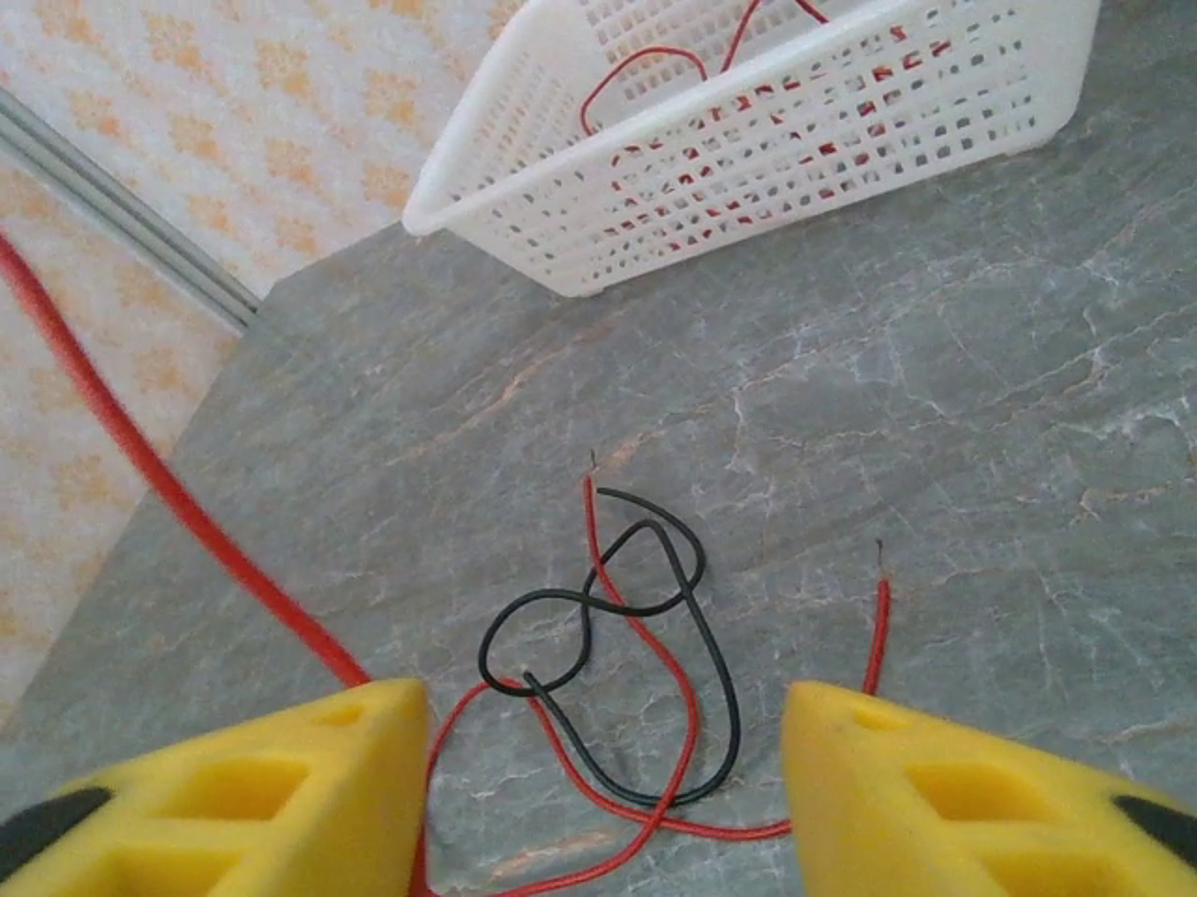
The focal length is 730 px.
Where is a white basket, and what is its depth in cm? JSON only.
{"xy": [836, 113], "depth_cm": 29.6}
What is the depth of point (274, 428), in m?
0.599
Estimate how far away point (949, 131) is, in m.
0.304
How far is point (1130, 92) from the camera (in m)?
0.310
